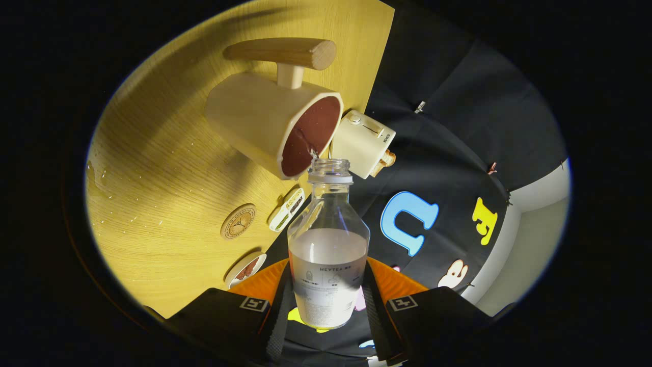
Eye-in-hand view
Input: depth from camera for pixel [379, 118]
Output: Roughly 36.6 in.
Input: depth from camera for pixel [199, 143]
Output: Roughly 5.1 in.
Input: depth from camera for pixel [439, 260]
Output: Roughly 27.6 in.
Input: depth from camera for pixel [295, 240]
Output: Roughly 4.1 in.
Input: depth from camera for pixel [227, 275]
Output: Roughly 12.5 in.
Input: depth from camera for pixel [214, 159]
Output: Roughly 6.4 in.
